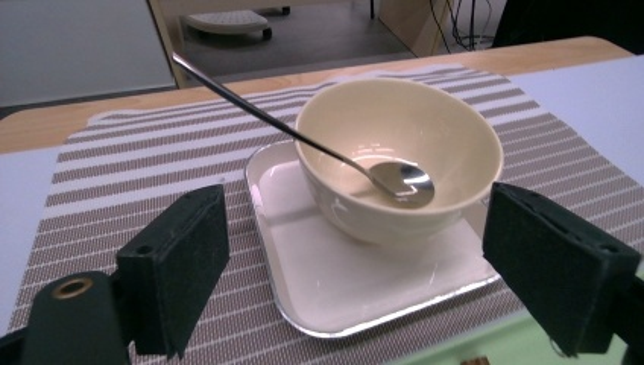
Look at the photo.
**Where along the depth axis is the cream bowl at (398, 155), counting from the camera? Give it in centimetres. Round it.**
roughly 26 cm

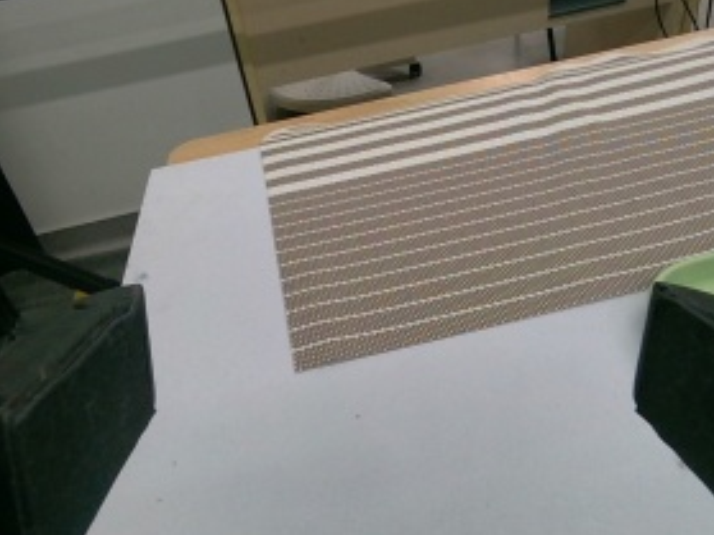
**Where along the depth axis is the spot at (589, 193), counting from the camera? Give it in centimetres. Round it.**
roughly 30 cm

